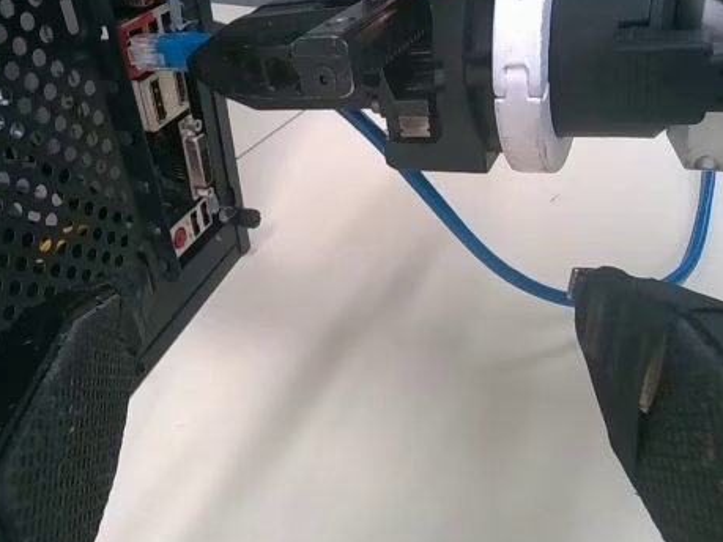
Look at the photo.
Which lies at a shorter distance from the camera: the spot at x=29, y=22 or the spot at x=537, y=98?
the spot at x=537, y=98
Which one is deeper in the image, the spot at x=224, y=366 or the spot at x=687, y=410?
the spot at x=224, y=366
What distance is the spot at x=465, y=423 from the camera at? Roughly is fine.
~0.23 meters
